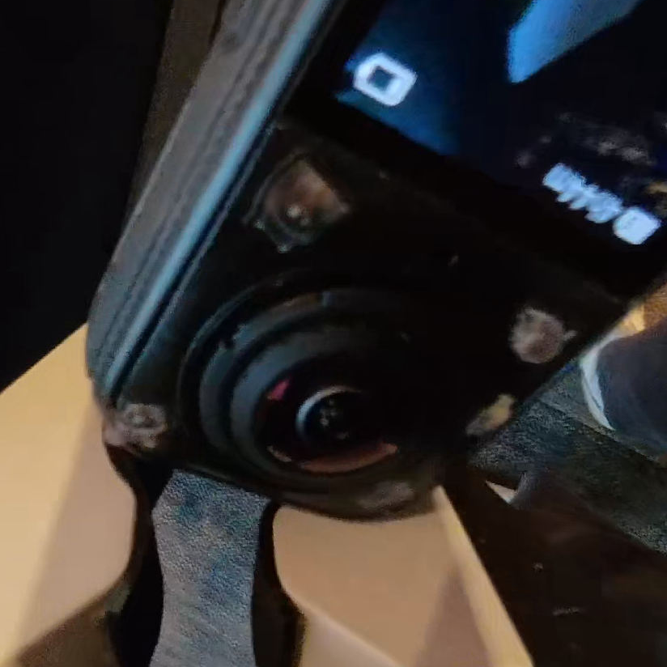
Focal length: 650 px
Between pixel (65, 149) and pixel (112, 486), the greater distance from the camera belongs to pixel (65, 149).
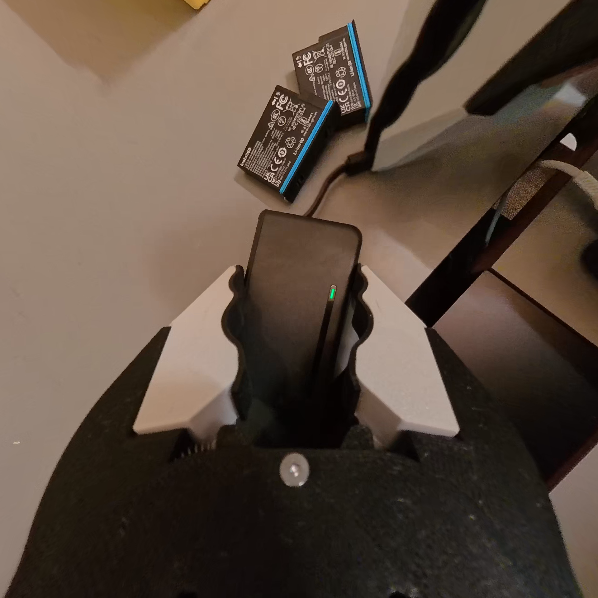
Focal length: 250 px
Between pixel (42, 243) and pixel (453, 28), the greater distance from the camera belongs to pixel (42, 243).
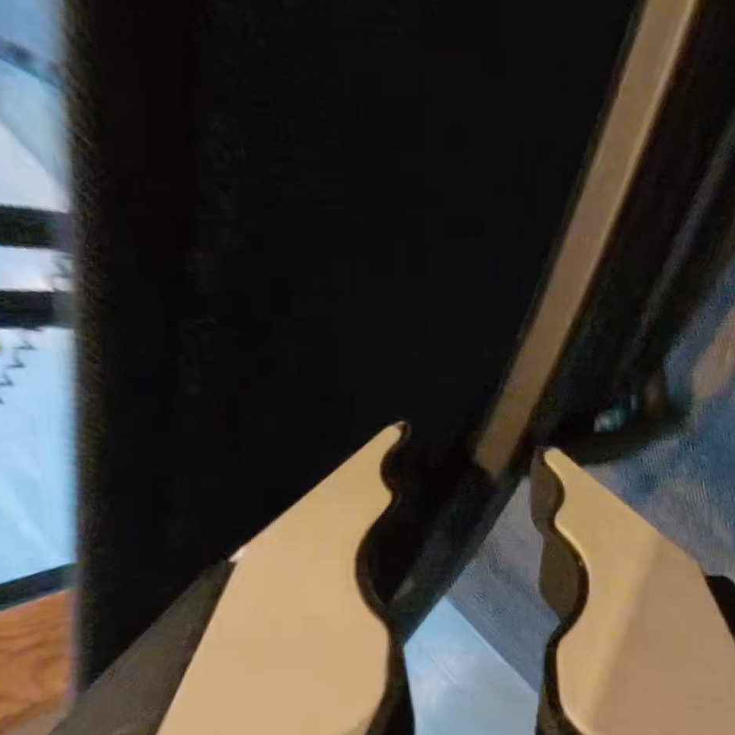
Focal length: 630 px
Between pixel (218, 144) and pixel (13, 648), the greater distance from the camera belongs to pixel (13, 648).
